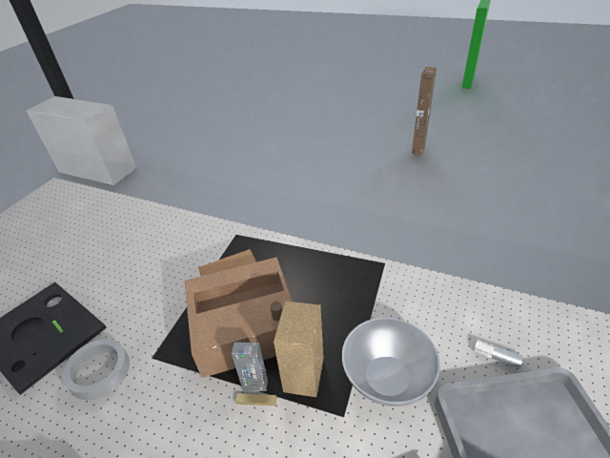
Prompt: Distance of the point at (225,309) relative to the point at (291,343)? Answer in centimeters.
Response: 18 cm

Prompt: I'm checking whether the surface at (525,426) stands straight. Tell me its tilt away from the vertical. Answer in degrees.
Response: 90°

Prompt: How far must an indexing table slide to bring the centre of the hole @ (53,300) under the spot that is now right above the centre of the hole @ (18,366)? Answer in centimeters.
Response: 14 cm

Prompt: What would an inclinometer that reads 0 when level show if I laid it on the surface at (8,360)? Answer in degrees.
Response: 0°

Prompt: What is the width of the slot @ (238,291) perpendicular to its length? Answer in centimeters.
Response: 5 cm

